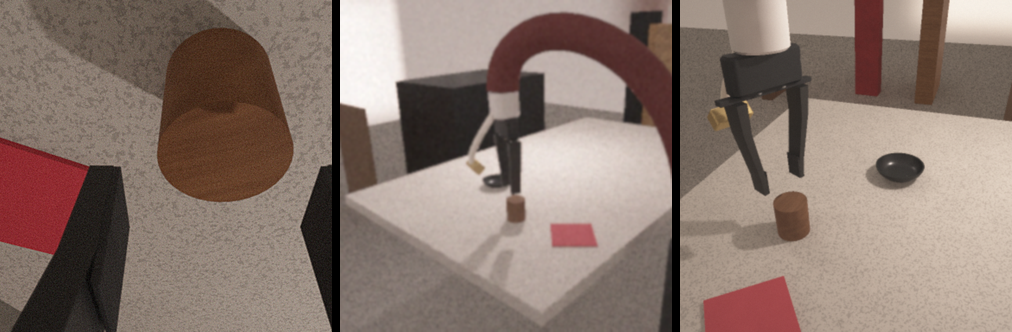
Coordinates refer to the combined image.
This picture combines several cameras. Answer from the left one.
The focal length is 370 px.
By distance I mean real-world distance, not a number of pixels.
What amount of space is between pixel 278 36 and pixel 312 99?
3.7cm

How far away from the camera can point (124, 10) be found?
0.475ft

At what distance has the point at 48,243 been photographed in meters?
0.257

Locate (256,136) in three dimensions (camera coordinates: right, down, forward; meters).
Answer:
(0.029, -0.010, 0.118)

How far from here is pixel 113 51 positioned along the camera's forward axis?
0.157m

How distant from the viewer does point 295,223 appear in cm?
23.1

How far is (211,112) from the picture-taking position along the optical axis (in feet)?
0.370

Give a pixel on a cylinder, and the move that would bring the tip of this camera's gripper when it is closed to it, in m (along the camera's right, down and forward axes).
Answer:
(222, 119), offset (0.004, -0.023, 0.016)

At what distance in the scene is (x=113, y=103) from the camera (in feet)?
0.577

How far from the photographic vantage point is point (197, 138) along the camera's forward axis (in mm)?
120

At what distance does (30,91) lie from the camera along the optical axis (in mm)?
174

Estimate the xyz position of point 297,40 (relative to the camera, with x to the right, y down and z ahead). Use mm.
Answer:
(54, -51, 148)
